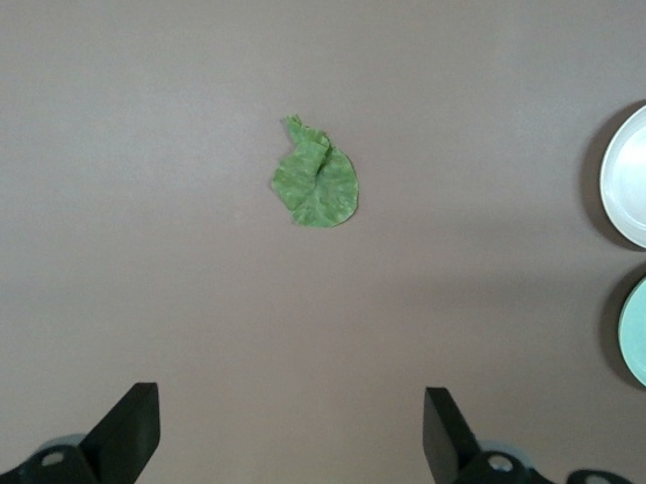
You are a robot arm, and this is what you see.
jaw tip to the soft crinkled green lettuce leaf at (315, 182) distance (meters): 0.447
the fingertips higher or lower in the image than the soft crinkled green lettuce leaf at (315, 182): lower
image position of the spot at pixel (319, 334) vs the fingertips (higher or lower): higher
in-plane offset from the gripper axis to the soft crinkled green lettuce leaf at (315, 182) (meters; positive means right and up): [0.002, 0.099]
